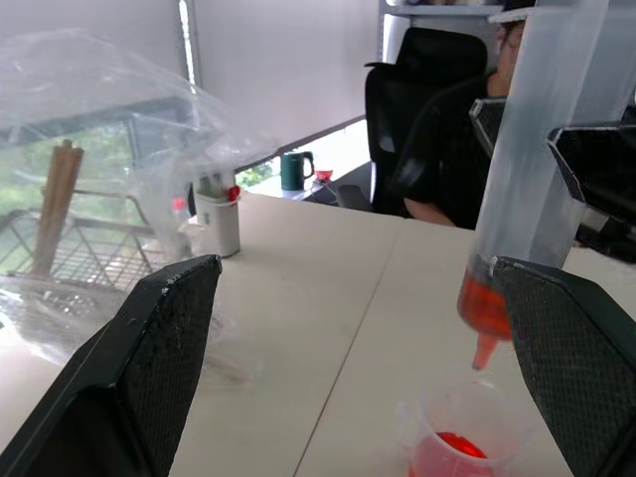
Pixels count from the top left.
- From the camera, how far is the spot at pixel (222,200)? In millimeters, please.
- Approximately 563 mm.
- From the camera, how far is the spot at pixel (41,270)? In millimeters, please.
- Approximately 316 mm.
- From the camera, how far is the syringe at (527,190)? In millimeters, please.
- Approximately 144 mm.
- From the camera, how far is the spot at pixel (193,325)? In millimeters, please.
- Approximately 82 mm.
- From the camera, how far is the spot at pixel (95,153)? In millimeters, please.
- Approximately 329 mm.
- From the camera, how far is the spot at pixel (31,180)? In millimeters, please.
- Approximately 321 mm.
